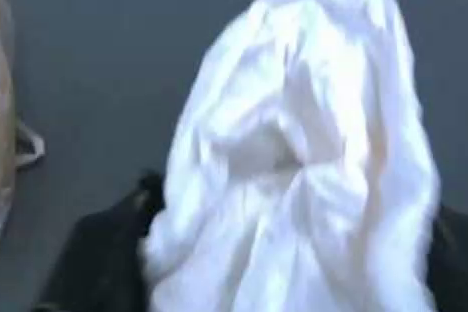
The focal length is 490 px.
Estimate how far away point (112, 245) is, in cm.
10.1
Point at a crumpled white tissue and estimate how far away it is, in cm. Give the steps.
Location: (301, 194)
Edge pixels: (164, 199), (439, 197)
Span in the image = sqrt((439 - 164)**2 + (199 - 197)**2) = 275 px
Physical span ~ 6.2 cm
Distance = focal length * physical span / span in the image = 490 * 6.2 / 275 = 11.0 cm
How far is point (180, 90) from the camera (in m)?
0.16
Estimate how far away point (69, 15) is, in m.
0.17
